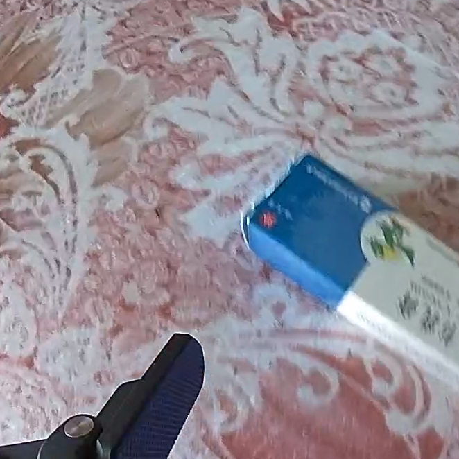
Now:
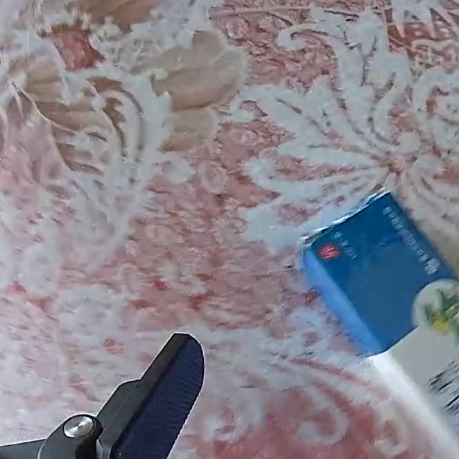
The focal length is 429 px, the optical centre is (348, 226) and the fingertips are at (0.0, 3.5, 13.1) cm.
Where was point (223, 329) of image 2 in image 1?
[197, 327]
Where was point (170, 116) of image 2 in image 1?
[92, 154]
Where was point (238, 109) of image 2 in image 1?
[152, 128]
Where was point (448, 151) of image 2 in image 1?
[352, 107]
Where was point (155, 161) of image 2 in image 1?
[90, 197]
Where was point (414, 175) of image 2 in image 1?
[326, 137]
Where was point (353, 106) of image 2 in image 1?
[254, 94]
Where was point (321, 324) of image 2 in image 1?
[284, 293]
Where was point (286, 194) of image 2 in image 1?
[216, 188]
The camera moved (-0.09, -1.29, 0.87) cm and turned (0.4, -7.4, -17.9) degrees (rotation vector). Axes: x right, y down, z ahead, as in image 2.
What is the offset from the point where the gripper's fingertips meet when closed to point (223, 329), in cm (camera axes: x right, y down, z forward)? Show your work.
Same point in image 1: (197, 327)
Lens distortion: large, but it has little effect on this depth
Corrected for the turn = (197, 327) rotated by (-0.4, 7.4, 17.9) degrees = (233, 285)
Disparity in y = 285 - 329 = -44 px
Pixels from centre = 285 - 226 = 59 px
Depth = (focal length · move down - pixels from centre · move ahead) / disparity = (429 · (-1.29) - 59 · 0.87) / (-44) = (-553.41 - 51.33) / (-44) = -604.74 / (-44) = 13.7 cm
Right of the camera ≈ -4.2 cm
Down from the camera ≈ 3.5 cm
From the fingertips = (right, down, depth) - fingertips = (-4.2, 3.5, 13.7) - (0.0, 3.5, 13.1) = (-4.2, 0.0, 0.6) cm
Between the fingers? maybe
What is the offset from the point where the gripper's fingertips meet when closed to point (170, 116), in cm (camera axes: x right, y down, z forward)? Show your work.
Same point in image 1: (92, 154)
Lens distortion: too large to triangulate
Depth by eye ≈ 15.3 cm
Right of the camera ≈ -7.0 cm
Down from the camera ≈ -4.3 cm
From the fingertips = (right, down, depth) - fingertips = (-7.0, -4.3, 15.3) - (0.0, 3.5, 13.1) = (-7.0, -7.8, 2.2) cm
Between the fingers? no
